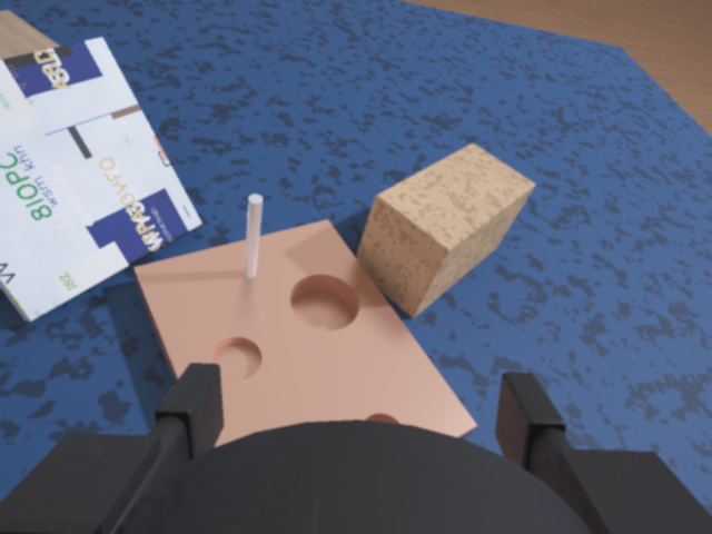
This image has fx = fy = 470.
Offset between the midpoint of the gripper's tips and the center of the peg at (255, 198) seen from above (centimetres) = 12.3
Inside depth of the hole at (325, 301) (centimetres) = 1.4
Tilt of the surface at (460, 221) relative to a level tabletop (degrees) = 0
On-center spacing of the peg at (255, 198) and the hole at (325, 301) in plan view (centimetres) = 4.4
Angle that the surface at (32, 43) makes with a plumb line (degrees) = 90
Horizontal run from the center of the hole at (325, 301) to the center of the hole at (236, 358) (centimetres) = 5.7
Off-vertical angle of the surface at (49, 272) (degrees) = 42
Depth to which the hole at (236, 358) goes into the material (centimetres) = 0.6
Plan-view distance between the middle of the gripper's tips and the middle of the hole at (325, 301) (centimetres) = 10.5
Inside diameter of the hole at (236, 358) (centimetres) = 2.3
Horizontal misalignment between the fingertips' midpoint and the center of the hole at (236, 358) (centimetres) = 7.4
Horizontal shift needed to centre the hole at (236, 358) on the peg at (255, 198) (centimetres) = 5.2
